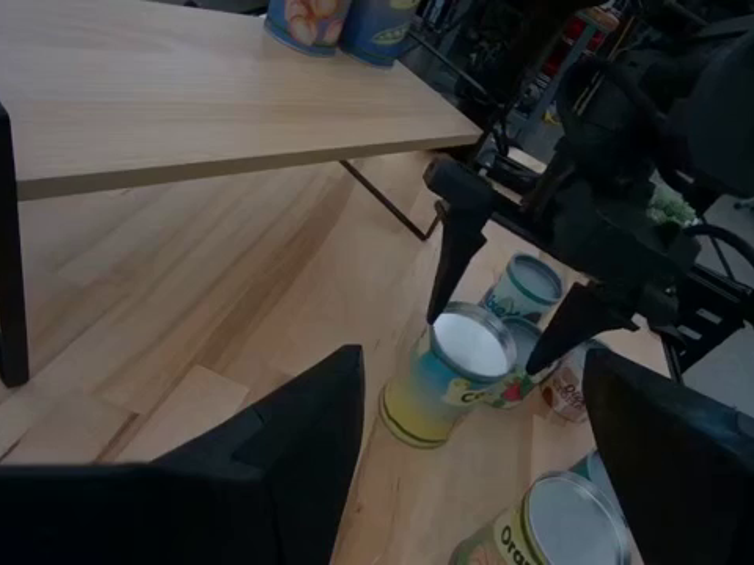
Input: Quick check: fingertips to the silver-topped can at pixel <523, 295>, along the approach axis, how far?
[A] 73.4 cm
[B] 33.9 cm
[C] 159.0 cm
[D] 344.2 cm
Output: [B] 33.9 cm
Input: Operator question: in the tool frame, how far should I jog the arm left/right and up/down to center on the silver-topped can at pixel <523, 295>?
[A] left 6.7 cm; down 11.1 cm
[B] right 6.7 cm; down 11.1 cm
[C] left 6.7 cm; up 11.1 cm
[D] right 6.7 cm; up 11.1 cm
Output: [B] right 6.7 cm; down 11.1 cm
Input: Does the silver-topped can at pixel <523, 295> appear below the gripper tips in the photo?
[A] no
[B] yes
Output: [A] no
